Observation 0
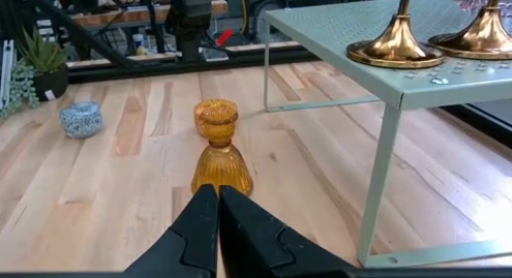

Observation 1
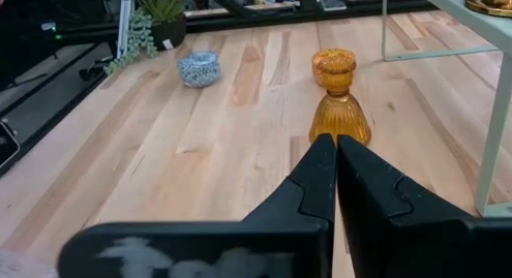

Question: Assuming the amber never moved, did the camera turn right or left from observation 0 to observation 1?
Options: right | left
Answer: left

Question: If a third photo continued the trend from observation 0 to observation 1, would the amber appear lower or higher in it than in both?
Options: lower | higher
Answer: higher

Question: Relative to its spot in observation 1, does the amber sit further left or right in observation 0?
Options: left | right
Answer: left

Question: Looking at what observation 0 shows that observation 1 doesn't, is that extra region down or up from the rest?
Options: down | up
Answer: up

